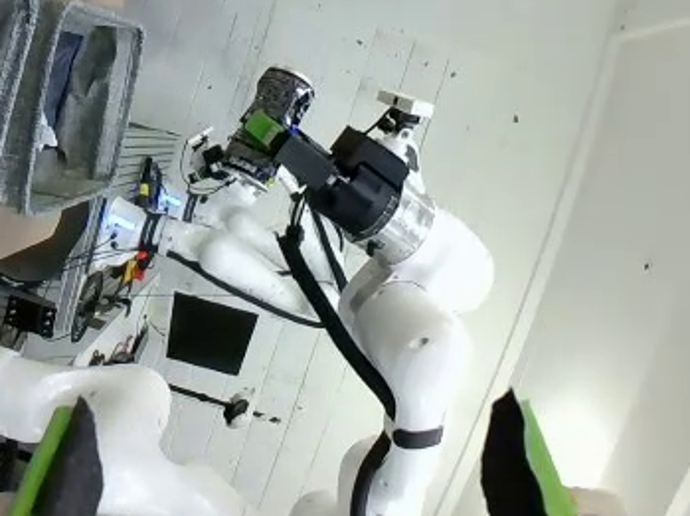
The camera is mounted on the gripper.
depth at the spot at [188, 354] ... 119 inches
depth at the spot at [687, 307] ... 98 inches
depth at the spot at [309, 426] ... 153 inches
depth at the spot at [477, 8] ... 145 inches
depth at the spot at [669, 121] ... 117 inches
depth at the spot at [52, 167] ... 34 inches
